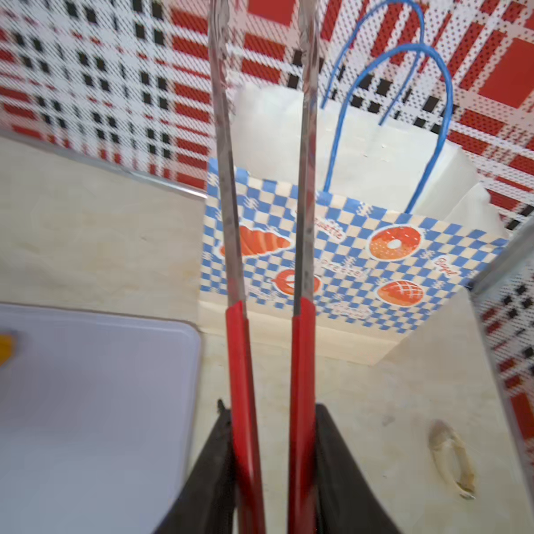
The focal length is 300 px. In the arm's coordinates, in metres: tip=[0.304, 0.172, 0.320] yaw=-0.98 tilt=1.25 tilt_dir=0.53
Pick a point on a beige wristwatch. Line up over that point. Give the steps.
Beige wristwatch: pixel (451, 457)
Spot straight below the gripper: (269, 431)
Offset right in the image ≈ 0.296 m
Offset up in the image ≈ 0.071 m (as if seen from straight overhead; perspective puts the point's pixel below the landing spot)
Image right, in the arm's axes = (cos(yaw), sin(yaw)) = (cos(-0.98), sin(-0.98)) = (0.557, -0.830)
Image up, in the arm's axes = (-sin(yaw), cos(yaw)) = (0.830, 0.557)
Move = offset right * image right + offset up * image up = 0.296 * (0.557, -0.830) + 0.071 * (0.830, 0.557) = (0.224, -0.206) m
Goal = tip + move = (0.304, 0.172) + (0.224, -0.206) = (0.528, -0.034) m
Length of the move = sqrt(0.224^2 + (-0.206)^2) = 0.304 m
Lined up to begin with (within 0.02 m)? 0.304 >= 0.02, so no
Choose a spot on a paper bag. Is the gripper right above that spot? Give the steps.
Paper bag: pixel (349, 259)
Spot straight below the gripper: (269, 431)
Offset right in the image ≈ 0.095 m
Offset up in the image ≈ 0.176 m
Image right, in the arm's axes = (cos(yaw), sin(yaw)) = (cos(-0.98), sin(-0.98)) = (0.557, -0.830)
Image up, in the arm's axes = (-sin(yaw), cos(yaw)) = (0.830, 0.557)
Move = offset right * image right + offset up * image up = 0.095 * (0.557, -0.830) + 0.176 * (0.830, 0.557) = (0.199, 0.019) m
Goal = tip + move = (0.304, 0.172) + (0.199, 0.019) = (0.503, 0.191) m
Length of the move = sqrt(0.199^2 + 0.019^2) = 0.200 m
Lined up (within 0.02 m)? 0.200 >= 0.02, so no
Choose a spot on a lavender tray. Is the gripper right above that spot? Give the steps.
Lavender tray: pixel (71, 415)
Spot straight below the gripper: (269, 431)
Offset right in the image ≈ -0.175 m
Offset up in the image ≈ 0.092 m
Image right, in the arm's axes = (cos(yaw), sin(yaw)) = (cos(-0.98), sin(-0.98)) = (0.557, -0.830)
Image up, in the arm's axes = (-sin(yaw), cos(yaw)) = (0.830, 0.557)
Move = offset right * image right + offset up * image up = -0.175 * (0.557, -0.830) + 0.092 * (0.830, 0.557) = (-0.021, 0.196) m
Goal = tip + move = (0.304, 0.172) + (-0.021, 0.196) = (0.283, 0.368) m
Length of the move = sqrt((-0.021)^2 + 0.196^2) = 0.197 m
Lined up (within 0.02 m)? 0.197 >= 0.02, so no
